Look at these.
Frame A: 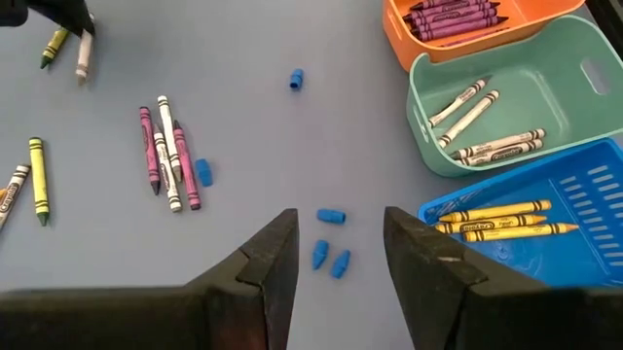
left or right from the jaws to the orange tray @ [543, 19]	Right
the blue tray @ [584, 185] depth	24.8cm
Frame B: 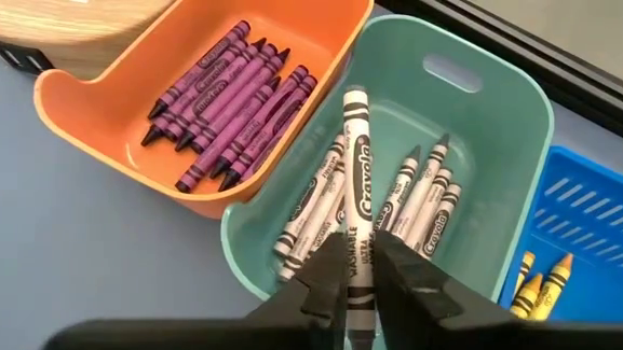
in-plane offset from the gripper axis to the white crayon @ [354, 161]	Left: 0.2cm, then up: 2.6cm
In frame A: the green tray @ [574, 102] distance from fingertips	28.2cm
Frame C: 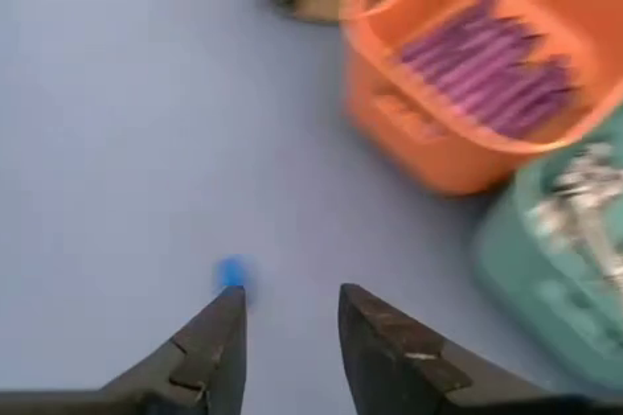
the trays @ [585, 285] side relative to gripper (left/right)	Right
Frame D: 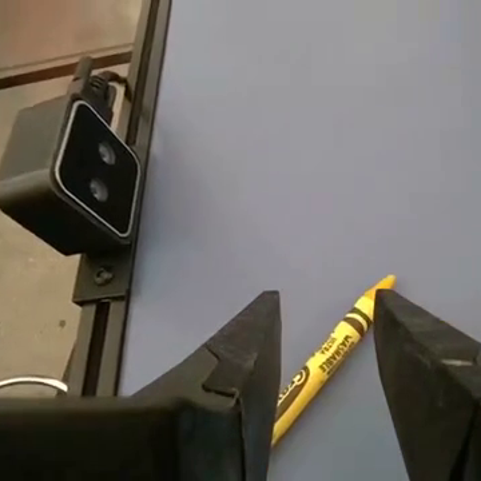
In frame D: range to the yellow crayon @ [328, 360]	14.3cm
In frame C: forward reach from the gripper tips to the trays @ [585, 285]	2.4cm
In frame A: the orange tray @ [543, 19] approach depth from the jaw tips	17.9cm
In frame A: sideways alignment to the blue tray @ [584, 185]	Right: 20.7cm
